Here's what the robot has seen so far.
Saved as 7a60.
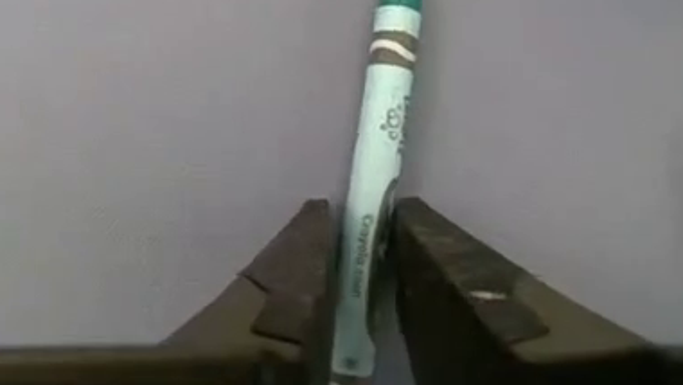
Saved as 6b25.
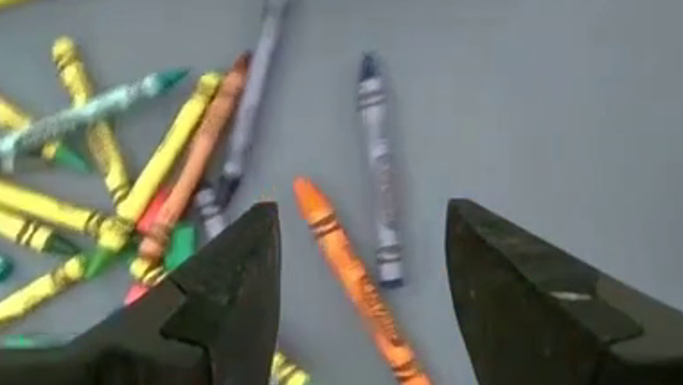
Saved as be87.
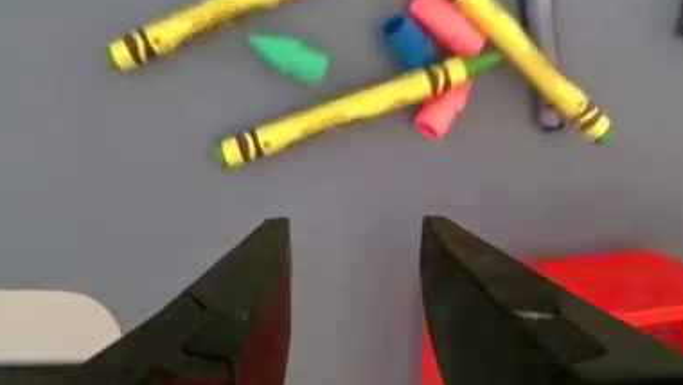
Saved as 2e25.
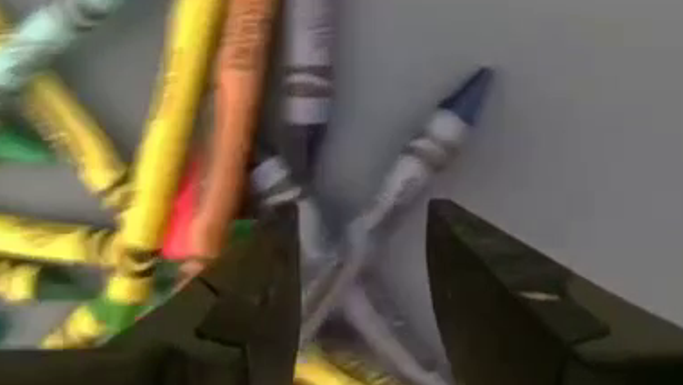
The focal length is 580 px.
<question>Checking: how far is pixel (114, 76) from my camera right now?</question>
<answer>12.2 centimeters.</answer>
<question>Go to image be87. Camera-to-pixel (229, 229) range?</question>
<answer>19.4 centimeters.</answer>
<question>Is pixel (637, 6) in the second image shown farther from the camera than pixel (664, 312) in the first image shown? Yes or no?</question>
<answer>Yes.</answer>
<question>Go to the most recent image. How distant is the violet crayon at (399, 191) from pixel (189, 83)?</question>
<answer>4.9 centimeters.</answer>
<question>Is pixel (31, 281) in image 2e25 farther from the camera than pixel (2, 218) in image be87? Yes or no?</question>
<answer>No.</answer>
